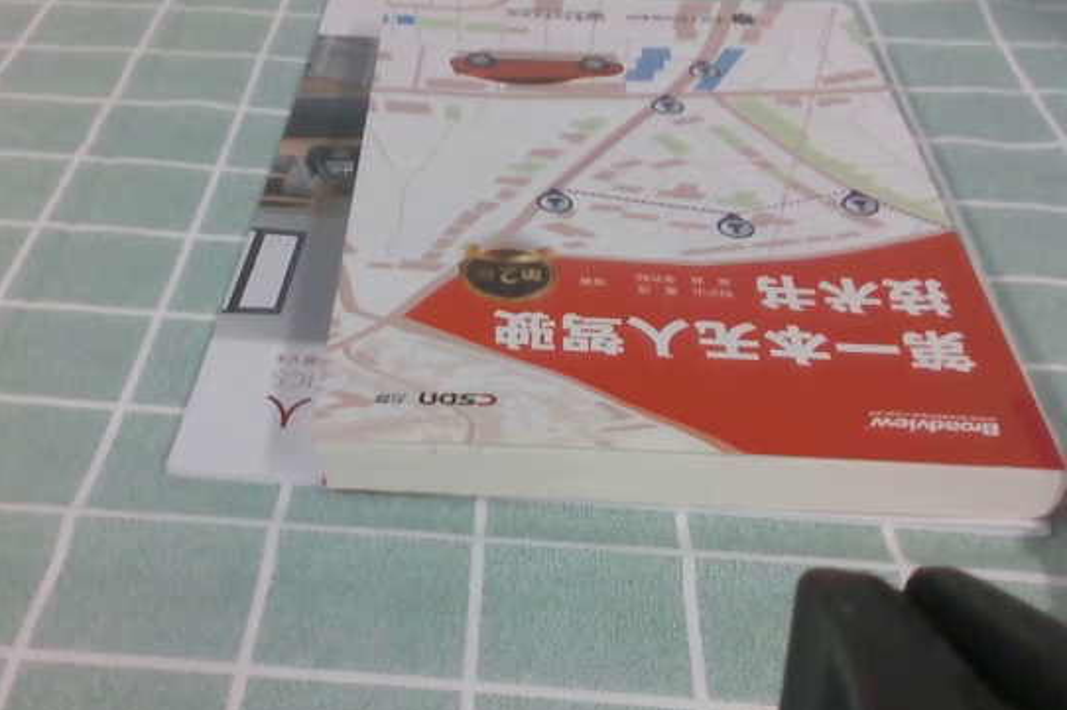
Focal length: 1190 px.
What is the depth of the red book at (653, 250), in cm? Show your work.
Actual size ≈ 18.1 cm
Endpoints: (348, 234), (974, 267)
Size in the image = √((974 - 348)² + (267 - 234)²) = 627 px
Depth = focal length × actual size / size in the image = 1190 × 18.1 / 627 = 34.4 cm
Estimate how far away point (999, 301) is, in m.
0.353
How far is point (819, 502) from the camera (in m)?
0.294
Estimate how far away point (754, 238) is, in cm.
35.6
